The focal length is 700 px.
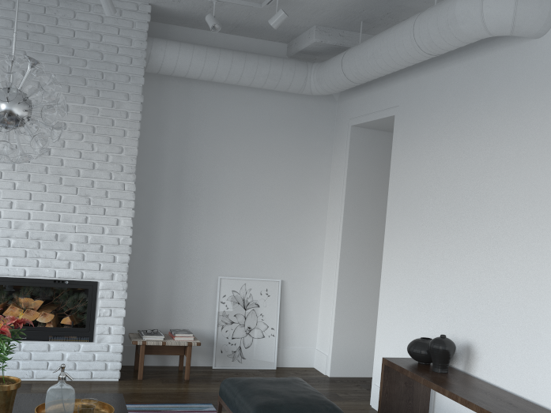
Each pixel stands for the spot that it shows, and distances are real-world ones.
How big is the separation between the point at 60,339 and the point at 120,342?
0.49m

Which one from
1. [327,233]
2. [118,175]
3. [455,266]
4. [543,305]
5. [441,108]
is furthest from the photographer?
[327,233]

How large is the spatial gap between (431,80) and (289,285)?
267cm

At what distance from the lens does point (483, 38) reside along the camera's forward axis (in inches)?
166

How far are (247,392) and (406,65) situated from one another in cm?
259

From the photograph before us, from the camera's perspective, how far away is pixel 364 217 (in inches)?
268

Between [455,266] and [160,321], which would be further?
[160,321]

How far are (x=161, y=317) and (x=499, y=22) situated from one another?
4133mm

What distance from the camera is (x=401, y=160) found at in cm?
566

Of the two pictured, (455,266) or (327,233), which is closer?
(455,266)

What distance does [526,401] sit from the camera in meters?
3.81

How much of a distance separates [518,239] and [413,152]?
154cm

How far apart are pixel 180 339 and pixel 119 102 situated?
2131 mm

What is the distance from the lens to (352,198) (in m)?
6.78

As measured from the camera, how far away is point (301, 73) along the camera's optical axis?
21.4 feet

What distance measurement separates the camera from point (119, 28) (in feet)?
19.5

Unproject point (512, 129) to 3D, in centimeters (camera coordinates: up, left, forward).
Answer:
(47, -145, 426)

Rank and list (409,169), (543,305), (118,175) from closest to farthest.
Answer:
(543,305) → (409,169) → (118,175)

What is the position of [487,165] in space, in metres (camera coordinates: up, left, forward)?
(0.26, -1.37, 4.49)

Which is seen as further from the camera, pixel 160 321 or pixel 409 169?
pixel 160 321

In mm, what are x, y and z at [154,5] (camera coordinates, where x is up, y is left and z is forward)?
(1717, 1033, 6080)

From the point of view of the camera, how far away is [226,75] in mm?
6365

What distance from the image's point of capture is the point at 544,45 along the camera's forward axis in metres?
4.05
